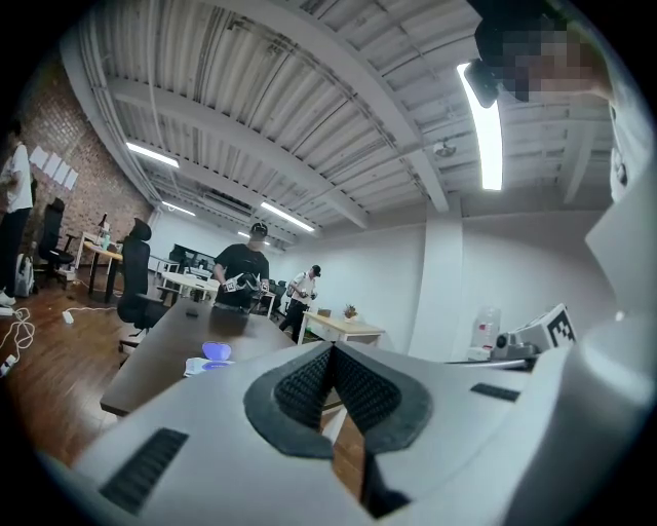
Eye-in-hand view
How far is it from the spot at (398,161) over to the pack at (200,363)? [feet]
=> 8.8 ft
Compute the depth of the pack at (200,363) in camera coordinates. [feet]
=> 1.3 ft
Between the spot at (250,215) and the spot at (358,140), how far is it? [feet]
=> 11.9 ft
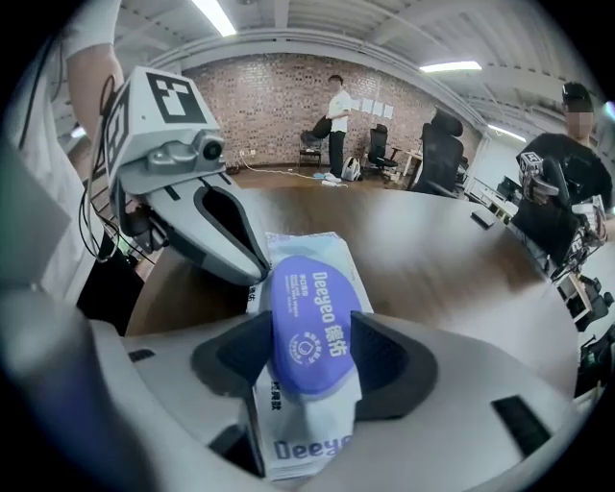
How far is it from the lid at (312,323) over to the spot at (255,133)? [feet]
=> 11.7 ft
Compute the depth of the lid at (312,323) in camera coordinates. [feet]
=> 0.4 ft
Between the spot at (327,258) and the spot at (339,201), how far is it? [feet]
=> 0.6 ft
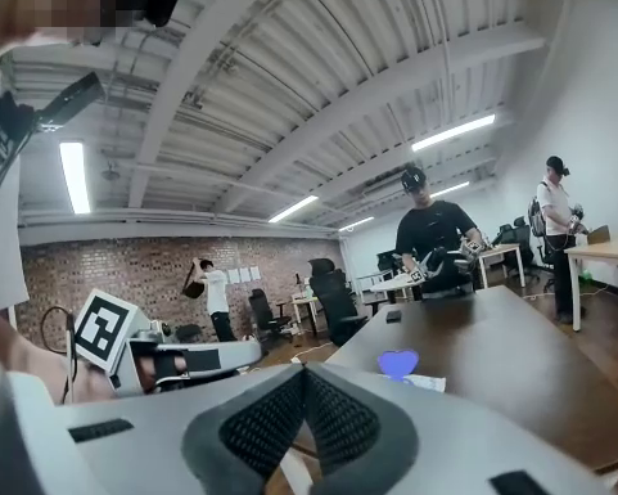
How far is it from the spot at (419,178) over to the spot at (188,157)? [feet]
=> 9.1 ft
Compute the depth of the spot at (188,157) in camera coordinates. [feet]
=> 7.6 ft
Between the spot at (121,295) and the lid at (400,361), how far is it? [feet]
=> 11.9 ft
